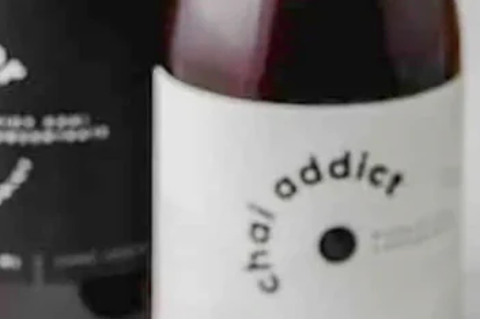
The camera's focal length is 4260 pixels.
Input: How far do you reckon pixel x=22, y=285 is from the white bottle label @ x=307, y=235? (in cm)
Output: Roughly 10.7 cm
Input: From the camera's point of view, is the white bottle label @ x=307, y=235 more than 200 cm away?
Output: No
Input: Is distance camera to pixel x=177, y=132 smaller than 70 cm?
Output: No
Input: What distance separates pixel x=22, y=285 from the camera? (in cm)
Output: Roughly 111.0 cm
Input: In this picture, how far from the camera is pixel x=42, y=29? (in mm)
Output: Roughly 1080 mm
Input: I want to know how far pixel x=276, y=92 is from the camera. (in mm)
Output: Roughly 1024 mm
